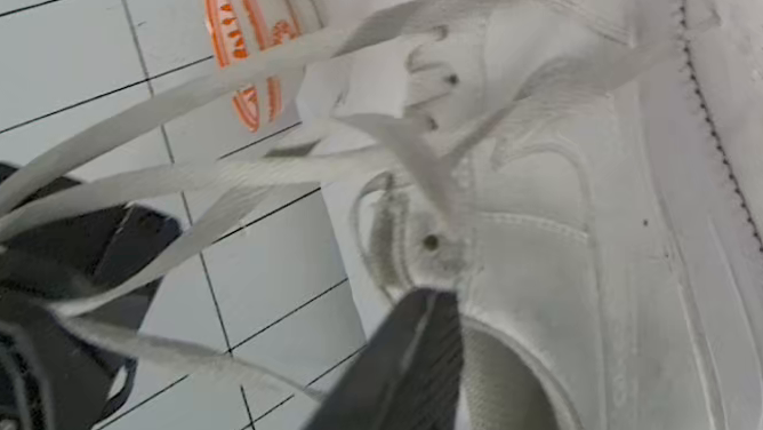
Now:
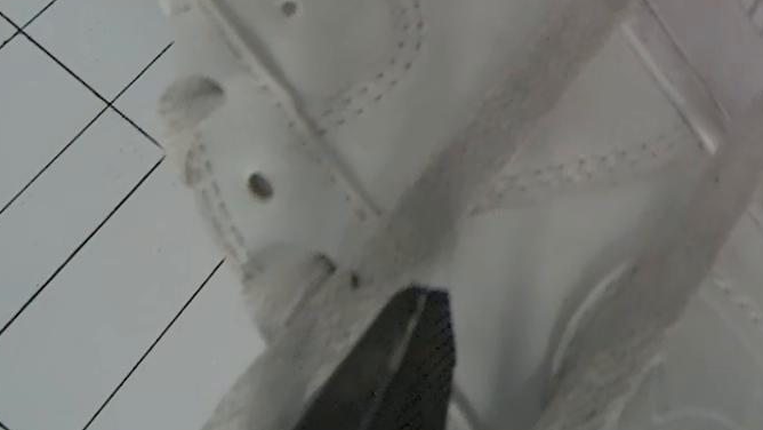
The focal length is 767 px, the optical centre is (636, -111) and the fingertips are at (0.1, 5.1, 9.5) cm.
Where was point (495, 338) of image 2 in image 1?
[514, 56]
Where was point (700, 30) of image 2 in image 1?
out of view
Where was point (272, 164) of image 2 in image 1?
out of view
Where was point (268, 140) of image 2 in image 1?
out of view
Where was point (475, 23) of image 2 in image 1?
out of view
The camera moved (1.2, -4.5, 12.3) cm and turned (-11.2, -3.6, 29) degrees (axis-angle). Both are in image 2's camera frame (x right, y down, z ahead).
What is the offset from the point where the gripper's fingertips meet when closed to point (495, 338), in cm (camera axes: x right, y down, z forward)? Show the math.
Match in image 1: (514, 56)
Lens distortion: small
With the camera's turn undone = (514, 56) rotated by (11.2, 3.6, -29) degrees = (620, -66)
Shift in y = -66 - 338 = -404 px
Pixels from centre = -66 - (-111) = 45 px
Depth = (focal length × move down - pixels from centre × move ahead) / shift = (767 × (-4.5) - 45 × 12.3) / (-404) = (-3451.5 - 553.5) / (-404) = -4005 / (-404) = 9.9 cm
Right of the camera ≈ -1.8 cm
Down from the camera ≈ 5.4 cm
From the fingertips = (right, down, depth) - fingertips = (-1.8, 5.4, 9.9) - (0.1, 5.1, 9.5) = (-1.9, 0.3, 0.4) cm
Would the fingertips close on that exact spot? yes
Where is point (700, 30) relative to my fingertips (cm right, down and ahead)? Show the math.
Match in image 1: out of view, so can't triangulate
Depth by eye ≈ 12.0 cm
Right of the camera = (x - centre x) × depth / focal length = (700 - 636) × 12.0 / 767 = 1.0 cm
Down from the camera = (y - centre y) × depth / focal length = (30 - (-111)) × 12.0 / 767 = 2.2 cm
From the fingertips = (right, down, depth) - fingertips = (1.0, 2.2, 12.0) - (0.1, 5.1, 9.5) = (0.9, -2.9, 2.5) cm
Would the fingertips close on that exact spot? no
